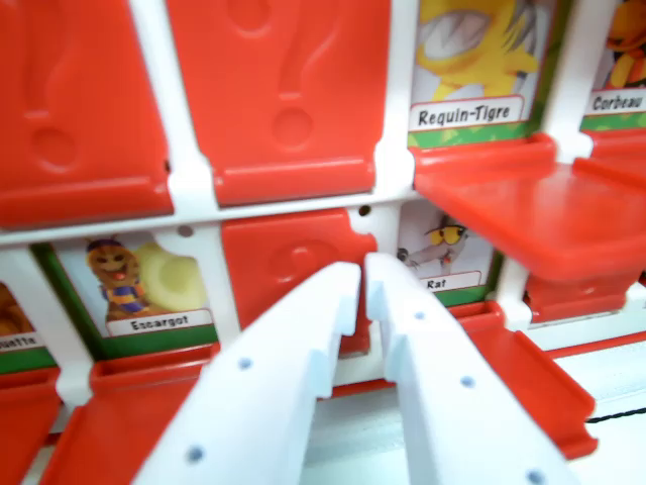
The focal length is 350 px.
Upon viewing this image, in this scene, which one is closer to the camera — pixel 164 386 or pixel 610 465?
pixel 164 386

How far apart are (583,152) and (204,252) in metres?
0.07

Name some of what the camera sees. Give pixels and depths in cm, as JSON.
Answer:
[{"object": "white table strip", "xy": [616, 379], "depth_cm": 10.2}]

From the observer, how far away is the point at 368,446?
98 mm

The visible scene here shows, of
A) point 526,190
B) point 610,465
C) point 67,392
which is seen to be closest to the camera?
point 526,190

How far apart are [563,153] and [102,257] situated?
0.283 ft

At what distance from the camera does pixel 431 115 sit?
6.3cm

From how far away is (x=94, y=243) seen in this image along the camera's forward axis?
6.5cm

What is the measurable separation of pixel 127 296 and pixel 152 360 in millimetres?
15

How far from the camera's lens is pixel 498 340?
78 millimetres

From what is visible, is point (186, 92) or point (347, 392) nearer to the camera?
point (186, 92)

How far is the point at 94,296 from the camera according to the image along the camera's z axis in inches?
2.80

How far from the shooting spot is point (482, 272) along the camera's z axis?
0.09m

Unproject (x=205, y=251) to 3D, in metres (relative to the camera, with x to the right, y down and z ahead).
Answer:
(-0.022, 0.004, 0.064)

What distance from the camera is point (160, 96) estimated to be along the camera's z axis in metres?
0.05

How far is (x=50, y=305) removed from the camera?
0.06 meters

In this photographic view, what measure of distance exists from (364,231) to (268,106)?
0.03m

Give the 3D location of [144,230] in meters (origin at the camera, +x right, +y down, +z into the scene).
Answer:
(-0.033, 0.000, 0.065)
